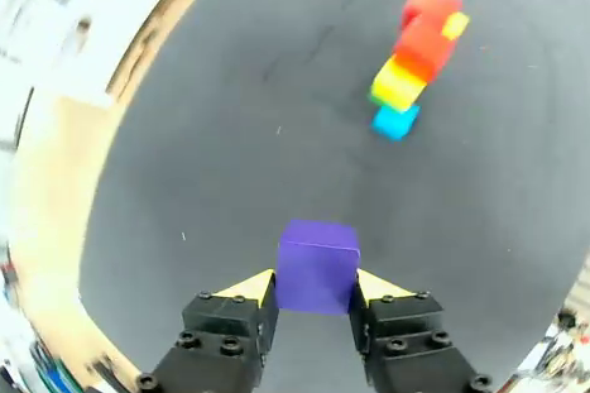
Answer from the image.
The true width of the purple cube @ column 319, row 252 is 3.0 cm.
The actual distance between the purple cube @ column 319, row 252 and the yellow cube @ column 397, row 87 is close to 12.7 cm.
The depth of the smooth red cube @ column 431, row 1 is 13.7 cm.
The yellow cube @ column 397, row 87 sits 16.9 cm from the camera.
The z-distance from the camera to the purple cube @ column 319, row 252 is 9.5 cm.
